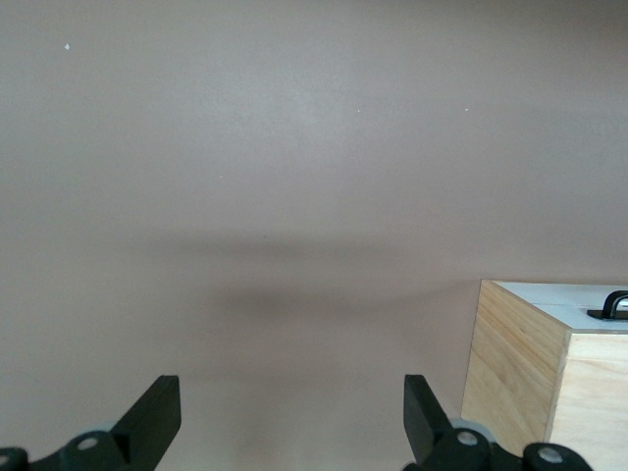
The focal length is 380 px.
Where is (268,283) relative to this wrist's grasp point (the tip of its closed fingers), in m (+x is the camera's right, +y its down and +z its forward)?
(-0.066, 0.006, 0.435)

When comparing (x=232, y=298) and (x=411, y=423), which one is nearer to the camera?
(x=411, y=423)

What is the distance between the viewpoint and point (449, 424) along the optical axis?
0.116 meters

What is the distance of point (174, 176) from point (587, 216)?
653mm

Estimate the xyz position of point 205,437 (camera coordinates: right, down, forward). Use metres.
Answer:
(-0.192, 0.340, 0.651)

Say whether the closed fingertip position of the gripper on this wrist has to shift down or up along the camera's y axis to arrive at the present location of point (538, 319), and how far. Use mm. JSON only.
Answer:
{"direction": "down", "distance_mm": 42}

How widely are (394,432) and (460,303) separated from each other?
0.260m

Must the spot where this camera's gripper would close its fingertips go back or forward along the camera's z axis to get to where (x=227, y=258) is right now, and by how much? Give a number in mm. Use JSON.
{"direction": "forward", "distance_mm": 422}

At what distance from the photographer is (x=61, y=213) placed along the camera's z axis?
1.823 feet

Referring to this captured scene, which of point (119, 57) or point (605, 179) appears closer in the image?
point (119, 57)

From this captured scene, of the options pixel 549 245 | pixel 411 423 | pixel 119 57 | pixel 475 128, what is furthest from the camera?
pixel 549 245

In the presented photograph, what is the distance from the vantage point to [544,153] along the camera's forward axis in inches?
23.05

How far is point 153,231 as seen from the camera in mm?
570

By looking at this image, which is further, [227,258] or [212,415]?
[212,415]

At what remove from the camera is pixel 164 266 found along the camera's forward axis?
58.3 centimetres

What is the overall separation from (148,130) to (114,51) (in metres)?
0.111

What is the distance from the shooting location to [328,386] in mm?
645

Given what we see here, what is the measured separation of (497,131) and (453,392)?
442mm

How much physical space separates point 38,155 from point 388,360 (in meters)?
0.619

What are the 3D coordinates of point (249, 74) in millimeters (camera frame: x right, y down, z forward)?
(-95, -233, 533)

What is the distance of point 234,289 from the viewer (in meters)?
0.598

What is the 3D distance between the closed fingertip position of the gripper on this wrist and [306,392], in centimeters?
52.0

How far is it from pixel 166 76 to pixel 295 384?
0.515 m

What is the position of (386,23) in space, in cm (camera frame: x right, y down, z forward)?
(9.7, -30.5, 53.2)

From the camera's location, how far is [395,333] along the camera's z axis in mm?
632

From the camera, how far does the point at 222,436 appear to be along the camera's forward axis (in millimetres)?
653

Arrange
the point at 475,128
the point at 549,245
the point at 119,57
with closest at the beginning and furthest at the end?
the point at 119,57 → the point at 475,128 → the point at 549,245
